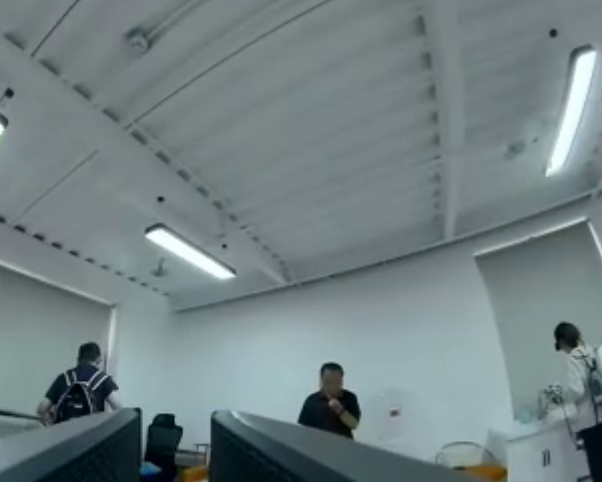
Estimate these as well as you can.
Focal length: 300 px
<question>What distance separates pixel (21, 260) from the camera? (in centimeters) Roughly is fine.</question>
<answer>223 cm.</answer>
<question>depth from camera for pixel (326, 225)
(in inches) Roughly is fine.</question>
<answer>125 in.</answer>
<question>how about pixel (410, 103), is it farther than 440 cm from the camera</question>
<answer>No.</answer>
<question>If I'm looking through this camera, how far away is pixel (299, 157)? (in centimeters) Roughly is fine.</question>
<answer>227 cm.</answer>
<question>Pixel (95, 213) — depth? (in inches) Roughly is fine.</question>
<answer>90 in.</answer>
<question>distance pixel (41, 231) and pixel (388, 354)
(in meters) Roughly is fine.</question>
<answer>3.88 m.</answer>
